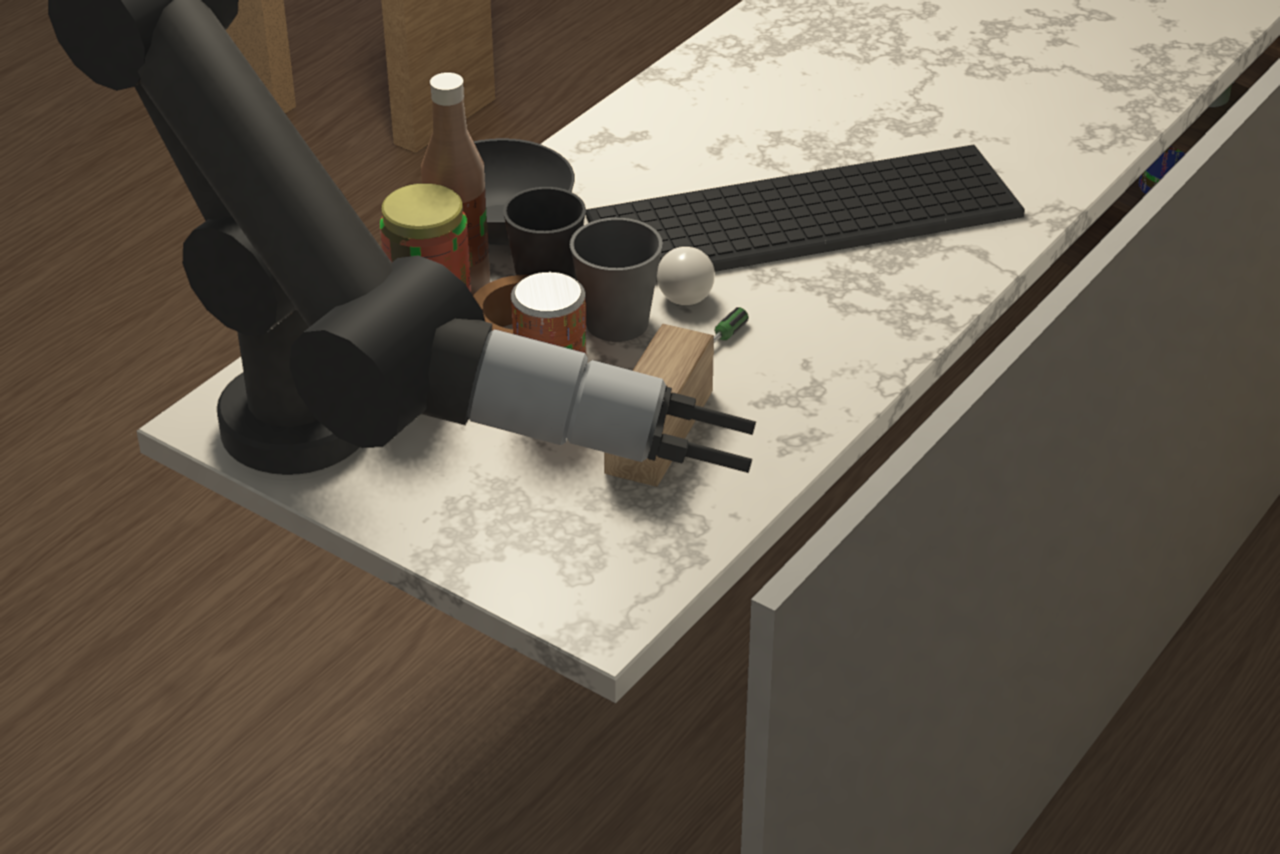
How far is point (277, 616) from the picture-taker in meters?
2.690

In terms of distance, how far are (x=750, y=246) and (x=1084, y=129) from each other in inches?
17.75

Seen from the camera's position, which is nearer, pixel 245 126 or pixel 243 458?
pixel 245 126

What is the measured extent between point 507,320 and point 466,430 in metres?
0.163

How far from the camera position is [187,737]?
2.536 meters

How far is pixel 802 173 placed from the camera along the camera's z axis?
230.4cm

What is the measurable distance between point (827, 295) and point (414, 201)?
0.422 metres

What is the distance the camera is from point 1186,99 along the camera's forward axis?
2.445 m

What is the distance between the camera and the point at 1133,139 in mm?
2381

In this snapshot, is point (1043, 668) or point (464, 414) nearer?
point (464, 414)

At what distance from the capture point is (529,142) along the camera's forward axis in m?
2.274

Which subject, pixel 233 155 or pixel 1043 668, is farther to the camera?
pixel 1043 668

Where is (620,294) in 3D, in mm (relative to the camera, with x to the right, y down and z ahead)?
(-18, -124, 2054)

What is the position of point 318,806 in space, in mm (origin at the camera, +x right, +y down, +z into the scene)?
(-360, 425, 2455)

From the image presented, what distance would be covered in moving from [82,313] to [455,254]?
51.73 inches

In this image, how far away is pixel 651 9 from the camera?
12.717 ft

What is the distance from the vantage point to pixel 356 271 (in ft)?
5.435
